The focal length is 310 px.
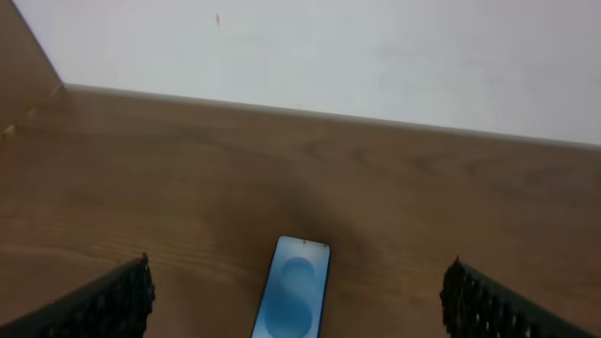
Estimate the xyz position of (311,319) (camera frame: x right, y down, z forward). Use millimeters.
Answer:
(12, 175, 361)

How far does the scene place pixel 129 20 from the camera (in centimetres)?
51.8

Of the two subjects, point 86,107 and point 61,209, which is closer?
point 61,209

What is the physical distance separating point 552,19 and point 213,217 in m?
0.571

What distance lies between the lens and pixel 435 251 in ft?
1.428

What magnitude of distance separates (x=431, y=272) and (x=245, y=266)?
24.8cm

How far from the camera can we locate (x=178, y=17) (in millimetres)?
505

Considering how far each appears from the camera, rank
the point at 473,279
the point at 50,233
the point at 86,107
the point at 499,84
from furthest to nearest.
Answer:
the point at 86,107, the point at 499,84, the point at 50,233, the point at 473,279

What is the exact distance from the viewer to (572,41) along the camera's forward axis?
46.9cm

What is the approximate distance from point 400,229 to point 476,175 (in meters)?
0.194

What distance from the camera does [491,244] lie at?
17.61 inches

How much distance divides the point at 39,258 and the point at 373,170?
19.33 inches

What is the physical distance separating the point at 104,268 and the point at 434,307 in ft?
1.380

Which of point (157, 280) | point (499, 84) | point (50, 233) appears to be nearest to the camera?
point (157, 280)

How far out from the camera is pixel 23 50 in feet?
1.781

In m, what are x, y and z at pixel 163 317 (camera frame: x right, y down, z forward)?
(-0.160, 0.173, 0.361)

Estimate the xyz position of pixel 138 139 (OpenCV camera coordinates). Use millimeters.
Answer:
(-285, -51, 545)

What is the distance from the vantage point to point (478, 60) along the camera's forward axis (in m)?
0.503

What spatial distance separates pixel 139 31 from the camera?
1.737 feet

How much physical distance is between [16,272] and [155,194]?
18.3 cm

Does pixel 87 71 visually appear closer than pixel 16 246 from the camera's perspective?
No

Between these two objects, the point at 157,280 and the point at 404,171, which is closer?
the point at 157,280

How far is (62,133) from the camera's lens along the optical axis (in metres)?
0.546
